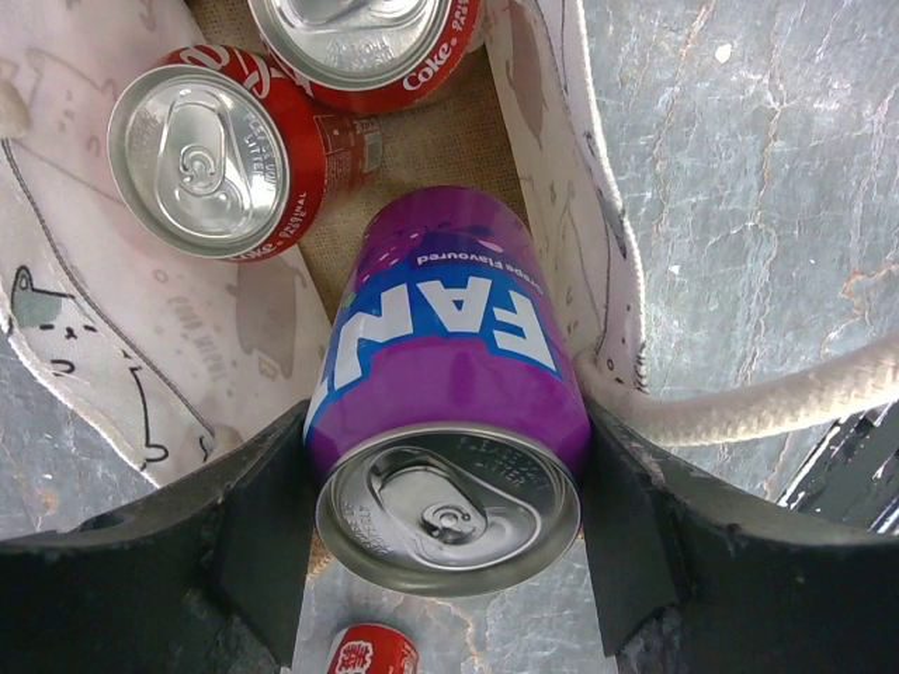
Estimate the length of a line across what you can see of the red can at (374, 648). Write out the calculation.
Physical size ≈ 5.6 cm
Edges: (332, 648), (415, 648)
Apparent size = 415 - 332 = 83 px
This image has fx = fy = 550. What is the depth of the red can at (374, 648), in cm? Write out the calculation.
Distance from the camera = focal length · physical size / apparent size = 550 · 5.6 / 83 = 37.1 cm
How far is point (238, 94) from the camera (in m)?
0.15
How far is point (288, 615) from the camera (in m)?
0.11
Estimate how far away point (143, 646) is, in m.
0.06
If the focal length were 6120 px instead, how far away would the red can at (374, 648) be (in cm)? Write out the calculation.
Distance from the camera = focal length · physical size / apparent size = 6120 · 5.6 / 83 = 412.9 cm
